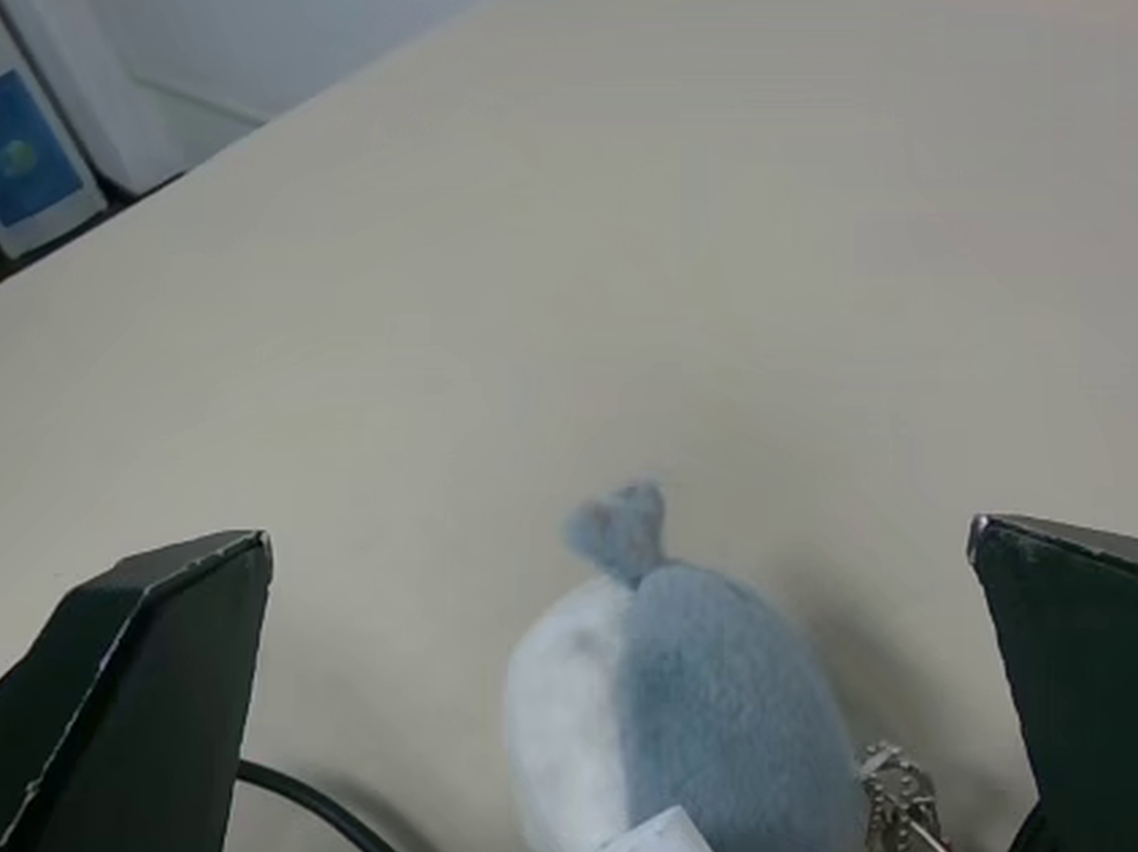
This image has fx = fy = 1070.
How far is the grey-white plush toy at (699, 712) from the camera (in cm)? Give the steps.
Actual size ≈ 6.9 cm
Edge pixels: (520, 639), (857, 778)
Apparent size = √((857 - 520)² + (778 - 639)²) = 365 px
Distance from the camera = focal length × actual size / apparent size = 1070 × 6.9 / 365 = 20.2 cm
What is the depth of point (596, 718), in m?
0.194
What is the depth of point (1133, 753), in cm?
7.6
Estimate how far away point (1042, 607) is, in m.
0.090
